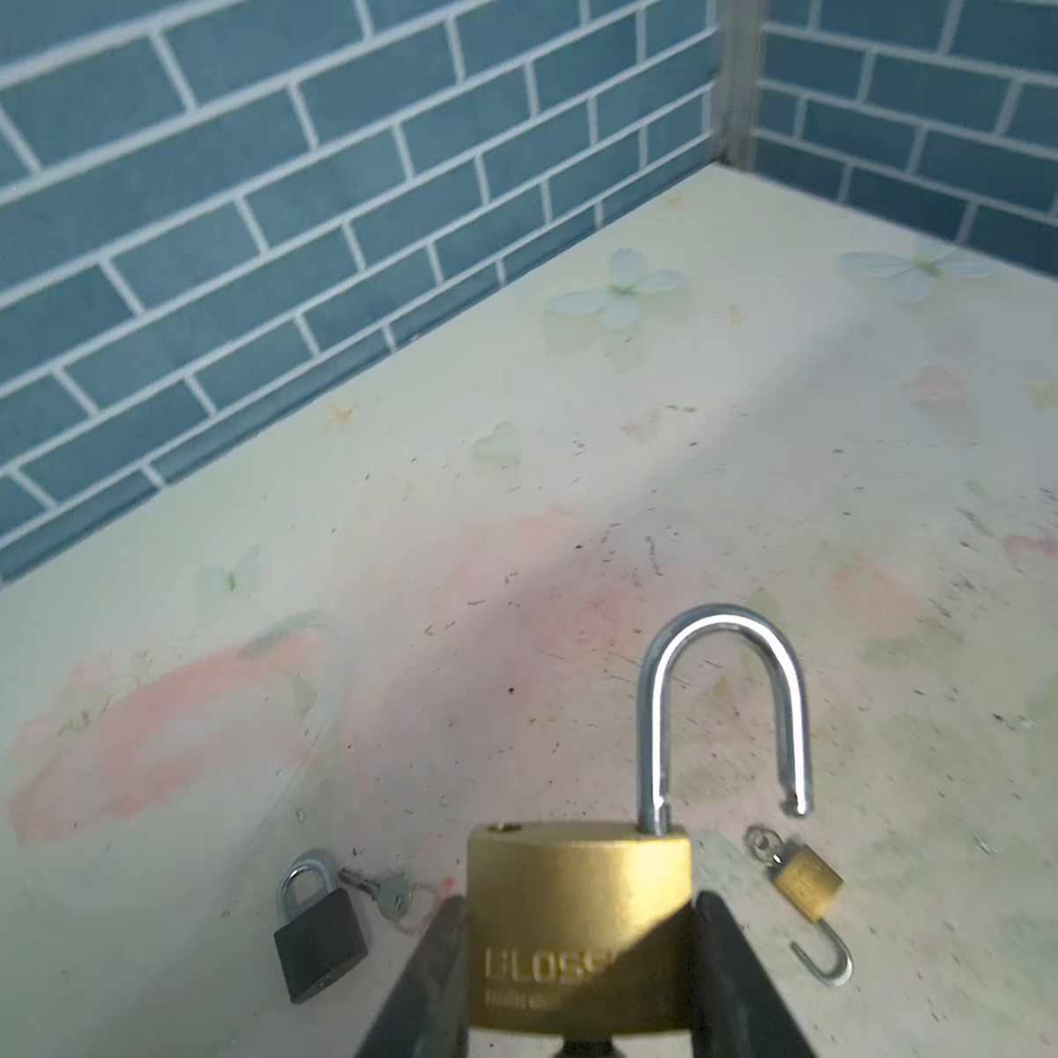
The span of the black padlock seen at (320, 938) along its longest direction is 0.052 m.
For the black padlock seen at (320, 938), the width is 0.036 m.
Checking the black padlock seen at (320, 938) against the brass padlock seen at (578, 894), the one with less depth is the brass padlock.
